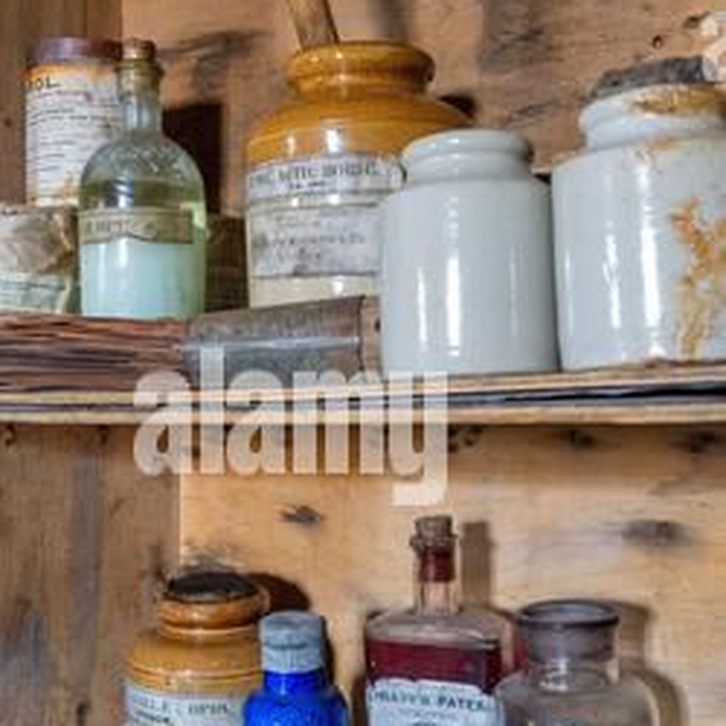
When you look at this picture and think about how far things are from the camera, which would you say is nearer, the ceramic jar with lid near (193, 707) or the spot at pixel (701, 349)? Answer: spot at pixel (701, 349)
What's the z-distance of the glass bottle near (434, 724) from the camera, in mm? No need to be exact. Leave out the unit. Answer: 831
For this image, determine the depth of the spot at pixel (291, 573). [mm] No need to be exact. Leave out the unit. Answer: 975
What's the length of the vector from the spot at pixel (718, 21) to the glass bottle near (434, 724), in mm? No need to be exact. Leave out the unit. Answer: 382
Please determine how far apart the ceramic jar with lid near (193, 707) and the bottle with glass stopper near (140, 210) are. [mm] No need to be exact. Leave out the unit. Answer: 263
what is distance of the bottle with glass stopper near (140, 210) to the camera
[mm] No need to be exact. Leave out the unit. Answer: 833
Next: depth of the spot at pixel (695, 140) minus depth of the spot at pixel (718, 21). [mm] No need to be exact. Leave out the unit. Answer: -149
